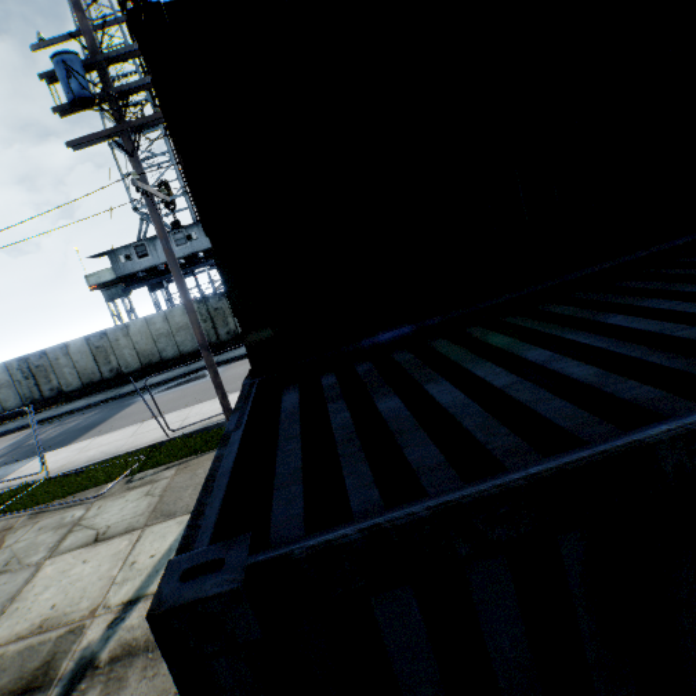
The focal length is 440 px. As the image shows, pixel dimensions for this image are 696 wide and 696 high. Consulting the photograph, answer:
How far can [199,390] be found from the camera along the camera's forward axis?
744 inches

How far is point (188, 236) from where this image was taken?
90.1ft

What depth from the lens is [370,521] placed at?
137 cm

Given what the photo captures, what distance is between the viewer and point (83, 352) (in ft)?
82.0

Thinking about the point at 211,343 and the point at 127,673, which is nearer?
the point at 127,673

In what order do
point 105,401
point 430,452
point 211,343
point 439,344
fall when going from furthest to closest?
point 211,343
point 105,401
point 439,344
point 430,452

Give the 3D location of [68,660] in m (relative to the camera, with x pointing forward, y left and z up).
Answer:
(5.40, 3.51, -3.90)

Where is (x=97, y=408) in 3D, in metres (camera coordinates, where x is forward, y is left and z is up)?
(21.95, 12.95, -3.07)

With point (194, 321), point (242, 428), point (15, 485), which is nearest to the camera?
point (242, 428)

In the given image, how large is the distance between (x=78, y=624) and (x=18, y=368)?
2453cm

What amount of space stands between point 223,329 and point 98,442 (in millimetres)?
11925

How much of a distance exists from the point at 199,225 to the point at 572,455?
29.5 metres

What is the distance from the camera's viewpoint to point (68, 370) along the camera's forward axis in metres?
25.1

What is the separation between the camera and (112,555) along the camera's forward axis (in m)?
7.48

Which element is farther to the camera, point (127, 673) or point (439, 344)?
point (127, 673)

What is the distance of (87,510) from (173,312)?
1722 cm

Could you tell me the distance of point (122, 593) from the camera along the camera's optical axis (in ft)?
21.0

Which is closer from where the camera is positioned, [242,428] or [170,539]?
[242,428]

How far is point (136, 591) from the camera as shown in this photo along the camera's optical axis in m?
6.35

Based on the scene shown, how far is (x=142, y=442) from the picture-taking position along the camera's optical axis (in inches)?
522

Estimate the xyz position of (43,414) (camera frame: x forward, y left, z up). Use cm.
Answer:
(2364, 1707, -373)

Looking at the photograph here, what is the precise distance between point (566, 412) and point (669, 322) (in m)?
1.11

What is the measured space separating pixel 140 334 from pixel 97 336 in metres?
2.47
